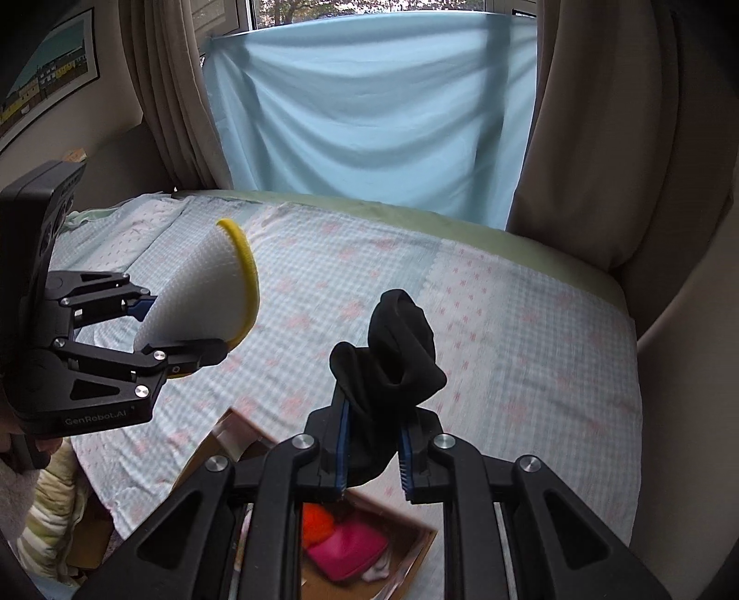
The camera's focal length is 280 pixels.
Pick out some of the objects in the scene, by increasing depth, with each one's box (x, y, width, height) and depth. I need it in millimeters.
- pink pouch: [306, 515, 82, 67]; 256 mm
- orange pom-pom: [302, 504, 33, 45]; 277 mm

